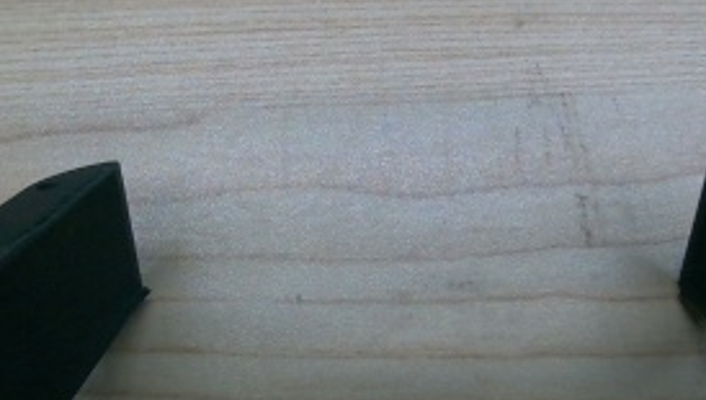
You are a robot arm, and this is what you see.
Estimate the distance between the camera and the spot at (596, 171). Use a full sentence.
The z-distance from the camera to the spot at (596, 171) is 12.9 cm.
What depth would a depth sensor at the camera report for the spot at (235, 264)? Use a full sentence.
The spot at (235, 264) lies at roughly 12.5 cm from the camera.
What's the camera's distance to the spot at (215, 269)? Use a full sentence.
From the viewpoint of this photo, the spot at (215, 269) is 12.5 cm away.
